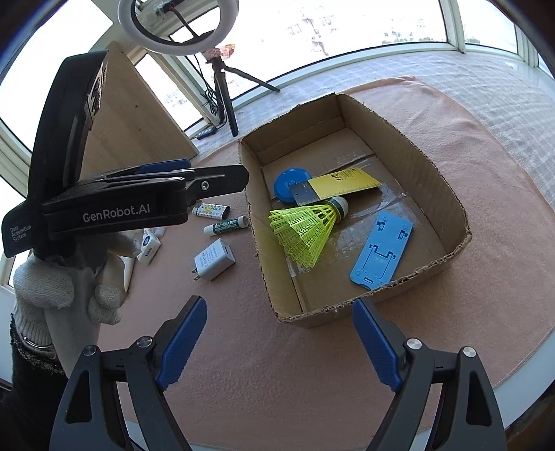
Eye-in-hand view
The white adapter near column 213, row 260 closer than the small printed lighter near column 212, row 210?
Yes.
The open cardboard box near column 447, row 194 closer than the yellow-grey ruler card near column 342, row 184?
Yes.
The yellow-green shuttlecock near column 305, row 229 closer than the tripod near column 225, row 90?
Yes.
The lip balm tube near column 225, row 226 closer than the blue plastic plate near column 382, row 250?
No.
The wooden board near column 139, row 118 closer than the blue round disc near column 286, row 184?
No.
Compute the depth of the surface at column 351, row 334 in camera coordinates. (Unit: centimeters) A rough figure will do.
17 cm.
